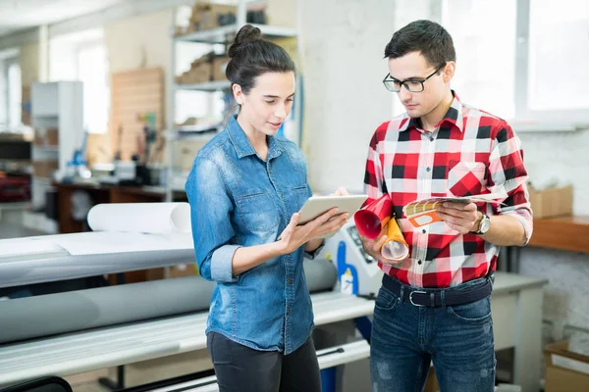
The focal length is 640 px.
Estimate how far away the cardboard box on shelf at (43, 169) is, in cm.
843.0
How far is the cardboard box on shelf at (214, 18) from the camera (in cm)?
491.8
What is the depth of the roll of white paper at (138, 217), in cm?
223.0
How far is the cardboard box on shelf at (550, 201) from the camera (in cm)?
296.5
